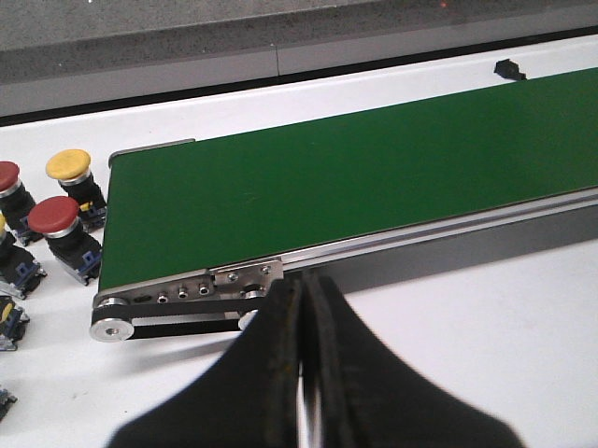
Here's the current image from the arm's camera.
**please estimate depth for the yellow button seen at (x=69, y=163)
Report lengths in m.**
0.408

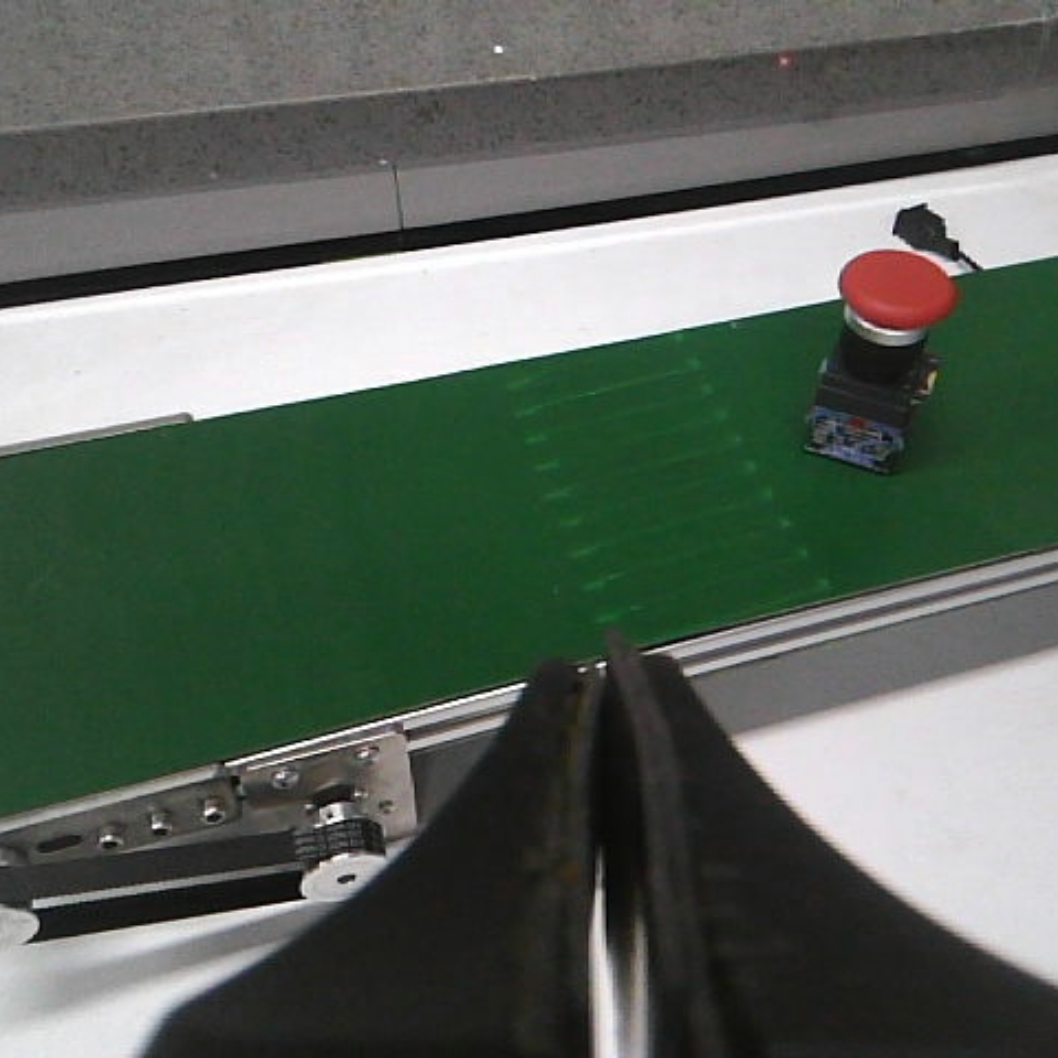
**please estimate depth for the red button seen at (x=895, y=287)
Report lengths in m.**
0.354

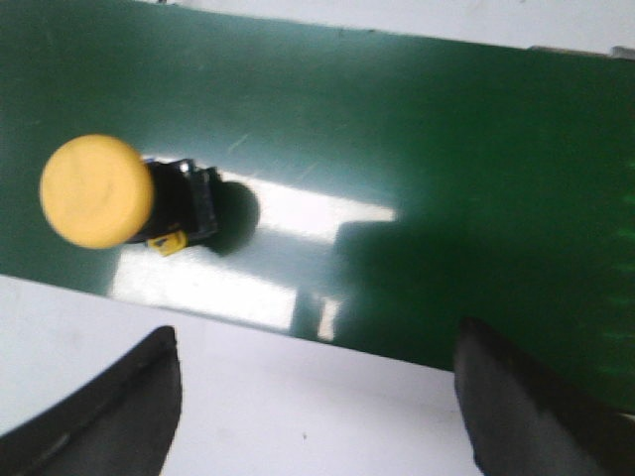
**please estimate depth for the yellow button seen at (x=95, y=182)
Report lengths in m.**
0.151

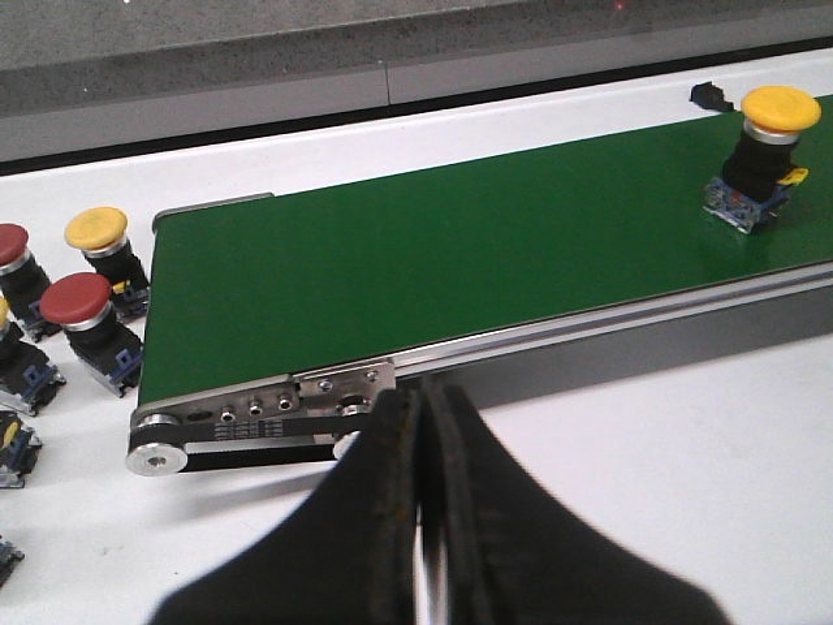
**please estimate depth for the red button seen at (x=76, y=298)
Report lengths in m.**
0.364

